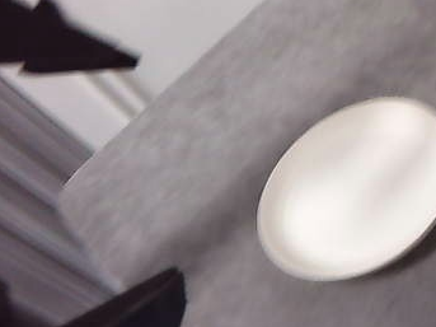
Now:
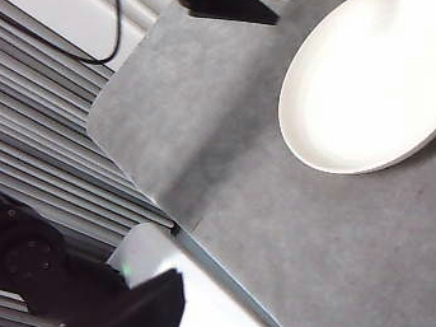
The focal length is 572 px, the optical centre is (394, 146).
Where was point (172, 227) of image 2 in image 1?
hidden
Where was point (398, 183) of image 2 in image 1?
[370, 293]
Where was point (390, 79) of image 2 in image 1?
[371, 190]
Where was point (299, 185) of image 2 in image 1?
[270, 285]
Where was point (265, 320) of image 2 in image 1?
out of view
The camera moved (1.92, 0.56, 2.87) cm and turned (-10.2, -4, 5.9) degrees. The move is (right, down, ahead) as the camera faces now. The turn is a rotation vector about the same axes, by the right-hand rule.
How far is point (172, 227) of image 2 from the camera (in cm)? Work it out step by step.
In image 1: hidden, so can't triangulate
Depth ~ 61.1 cm
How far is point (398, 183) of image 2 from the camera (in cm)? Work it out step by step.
In image 1: (370, 293)
Lens distortion: small
With the camera's turn undone = (370, 293) rotated by (10.2, 4, -5.9) degrees = (420, 188)
Parallax in x = 420 - 398 = 22 px
Pixels from centre = 420 - 394 = 26 px
Depth = (focal length * move right - pixels from centre * move ahead) / parallax = (572 * 1.92 - 26 * 2.87) / 22 = (1098.24 - 74.62) / 22 = 1023.62 / 22 = 46.5 cm
